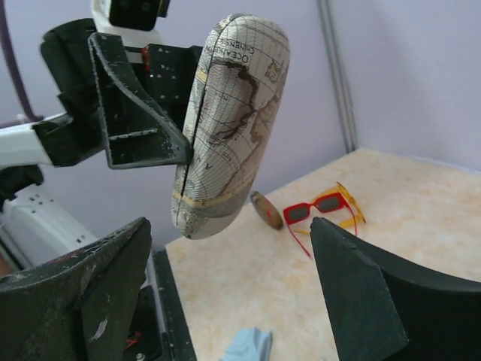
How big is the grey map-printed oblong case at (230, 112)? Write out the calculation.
True size ≈ 14.8 cm
Opposite edges: (196, 238), (257, 16)
Size in the image = √((257 − 196)² + (238 − 16)²) = 230 px
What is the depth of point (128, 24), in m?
0.247
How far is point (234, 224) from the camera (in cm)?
80.4
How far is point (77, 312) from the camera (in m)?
0.078
